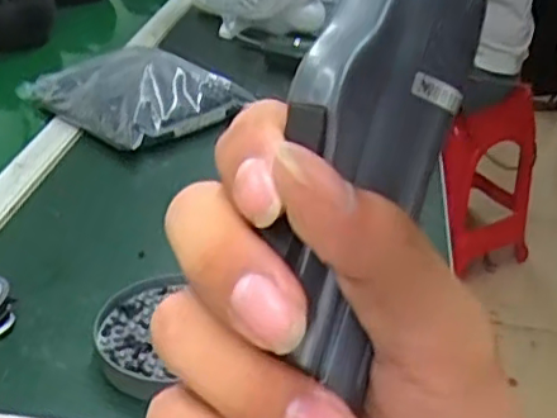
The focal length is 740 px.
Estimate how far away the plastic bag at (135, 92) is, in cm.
90.2
